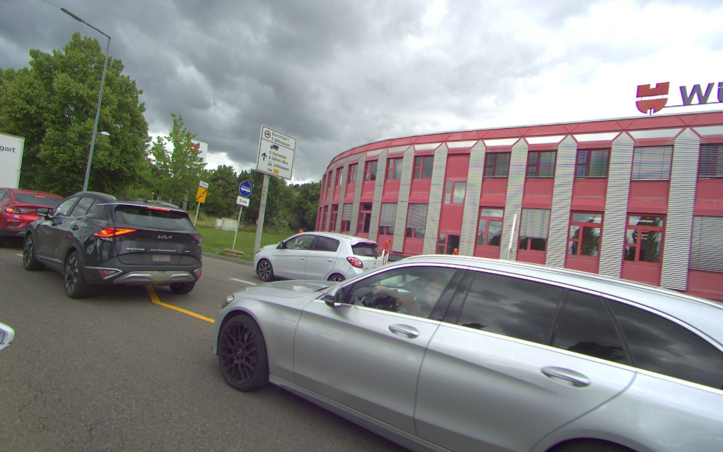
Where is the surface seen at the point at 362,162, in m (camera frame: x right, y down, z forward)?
(-0.05, -4.89, 25.70)

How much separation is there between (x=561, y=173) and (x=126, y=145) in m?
28.0

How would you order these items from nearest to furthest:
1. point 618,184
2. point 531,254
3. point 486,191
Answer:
point 618,184 < point 531,254 < point 486,191

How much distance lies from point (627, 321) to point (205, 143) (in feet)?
125

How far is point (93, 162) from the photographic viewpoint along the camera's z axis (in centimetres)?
2332

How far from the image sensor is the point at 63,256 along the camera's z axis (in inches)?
244

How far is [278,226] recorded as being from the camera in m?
60.8

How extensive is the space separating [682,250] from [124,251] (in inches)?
734

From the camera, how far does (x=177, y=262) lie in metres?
6.11

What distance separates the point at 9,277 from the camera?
650cm

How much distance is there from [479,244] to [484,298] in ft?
60.1

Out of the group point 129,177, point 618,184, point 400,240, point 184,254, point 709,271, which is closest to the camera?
point 184,254

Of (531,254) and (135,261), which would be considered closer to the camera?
(135,261)

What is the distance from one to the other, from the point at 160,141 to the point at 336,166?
13112 millimetres

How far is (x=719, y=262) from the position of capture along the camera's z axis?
14102mm

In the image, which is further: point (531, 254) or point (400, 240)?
point (400, 240)

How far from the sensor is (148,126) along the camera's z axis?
29.8 m

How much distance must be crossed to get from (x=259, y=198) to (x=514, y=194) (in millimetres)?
46118

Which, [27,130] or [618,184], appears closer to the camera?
[618,184]

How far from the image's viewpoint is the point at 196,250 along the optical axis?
649cm

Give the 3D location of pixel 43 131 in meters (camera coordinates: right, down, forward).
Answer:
(-20.04, -6.33, 23.32)

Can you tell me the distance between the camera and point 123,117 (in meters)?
26.1

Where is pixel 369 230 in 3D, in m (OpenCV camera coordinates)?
(0.45, -0.37, 24.19)
